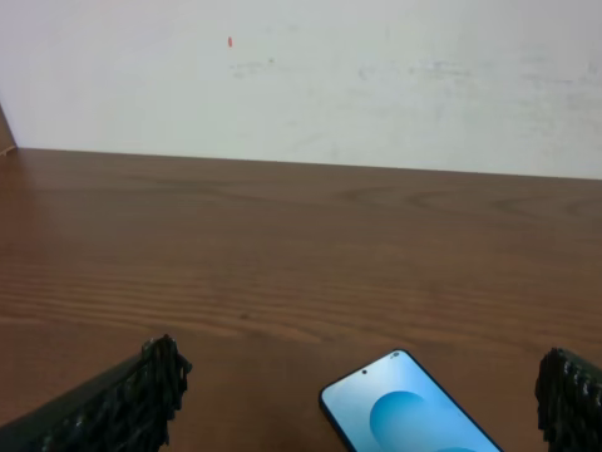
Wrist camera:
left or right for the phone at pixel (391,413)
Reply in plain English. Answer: Relative to the gripper, the phone at pixel (391,413) is on the right.
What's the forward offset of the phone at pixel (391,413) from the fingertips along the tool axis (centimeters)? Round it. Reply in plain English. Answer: The phone at pixel (391,413) lies ahead of the gripper tips, along the gripper axis, by 11 cm.
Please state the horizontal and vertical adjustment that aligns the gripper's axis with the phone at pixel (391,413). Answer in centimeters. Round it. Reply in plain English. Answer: The alignment correction needed for the phone at pixel (391,413) in the end effector's frame is 2 cm to the right and 15 cm down.
